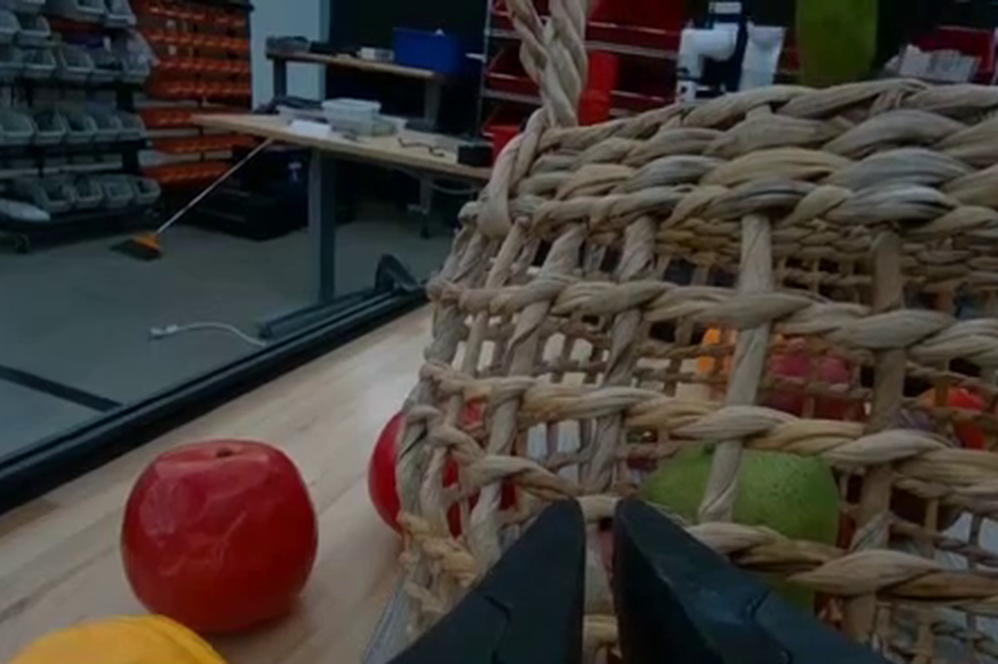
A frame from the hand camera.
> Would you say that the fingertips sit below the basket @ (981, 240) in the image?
Yes.
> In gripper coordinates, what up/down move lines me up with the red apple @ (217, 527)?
You'd move 84 millimetres down.
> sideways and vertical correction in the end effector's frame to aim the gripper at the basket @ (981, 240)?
Move 66 millimetres to the right and 40 millimetres up.
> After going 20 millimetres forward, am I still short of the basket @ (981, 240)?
yes
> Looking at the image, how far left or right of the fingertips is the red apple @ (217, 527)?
From here, 137 millimetres to the left.
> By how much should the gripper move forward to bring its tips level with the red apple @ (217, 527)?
The red apple @ (217, 527) is 154 millimetres ahead.
